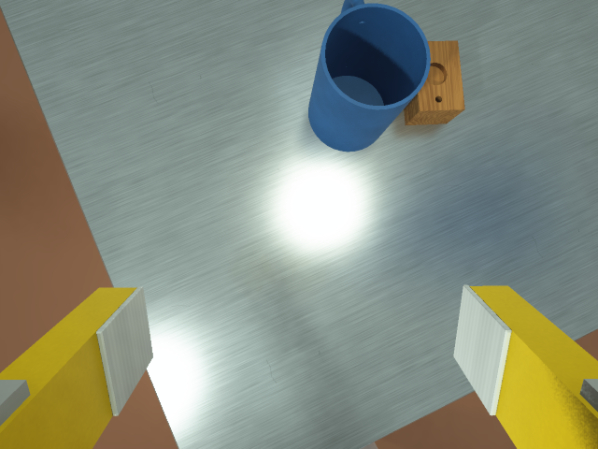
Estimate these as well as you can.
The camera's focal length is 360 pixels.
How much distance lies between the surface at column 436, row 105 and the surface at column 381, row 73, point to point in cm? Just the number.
6
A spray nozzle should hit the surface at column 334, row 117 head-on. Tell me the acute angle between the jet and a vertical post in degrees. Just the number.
90
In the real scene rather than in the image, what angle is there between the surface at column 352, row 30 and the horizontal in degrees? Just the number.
90
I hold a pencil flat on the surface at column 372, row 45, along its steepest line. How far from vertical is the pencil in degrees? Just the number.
0
